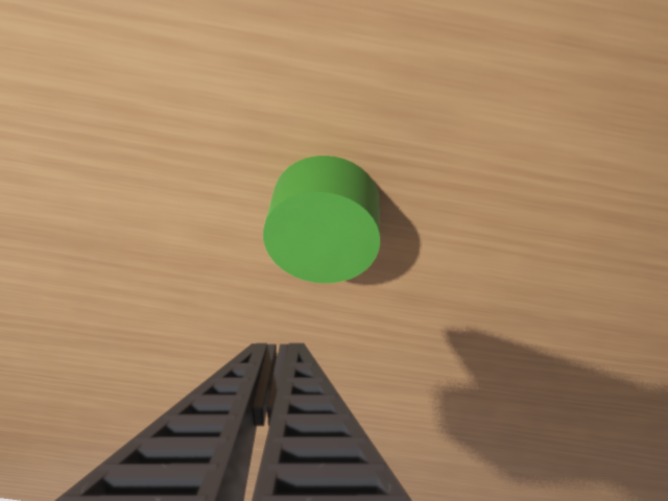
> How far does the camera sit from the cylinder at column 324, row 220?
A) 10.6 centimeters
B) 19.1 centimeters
B) 19.1 centimeters
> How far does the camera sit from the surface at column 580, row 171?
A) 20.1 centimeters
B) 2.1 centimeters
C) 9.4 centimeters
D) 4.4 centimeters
A) 20.1 centimeters
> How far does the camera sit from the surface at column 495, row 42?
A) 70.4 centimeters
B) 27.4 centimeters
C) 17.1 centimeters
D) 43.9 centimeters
C) 17.1 centimeters
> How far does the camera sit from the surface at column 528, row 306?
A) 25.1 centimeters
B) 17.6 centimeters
A) 25.1 centimeters
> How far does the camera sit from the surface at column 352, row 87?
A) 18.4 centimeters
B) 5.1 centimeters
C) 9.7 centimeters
A) 18.4 centimeters
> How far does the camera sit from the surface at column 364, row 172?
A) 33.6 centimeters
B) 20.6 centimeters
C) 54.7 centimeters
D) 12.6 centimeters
B) 20.6 centimeters
